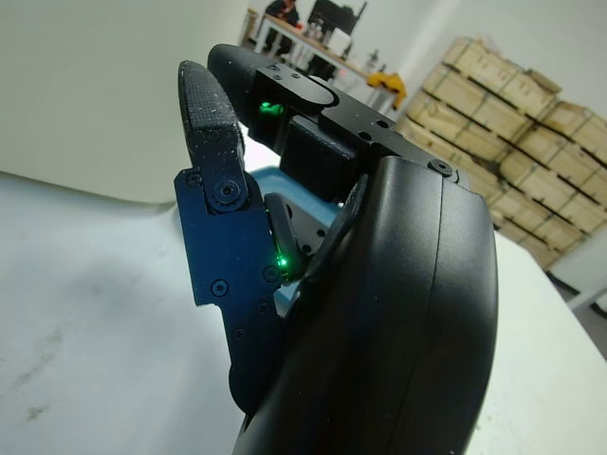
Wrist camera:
closest to lens, point column 197, row 225 or point column 157, row 315 = Point column 197, row 225
point column 554, row 23 to point column 161, row 183 straight line = 333.7 cm
spatial distance point column 546, row 59 to point column 147, row 375 = 337.9 cm
camera-to-point column 161, row 183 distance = 21.0 cm
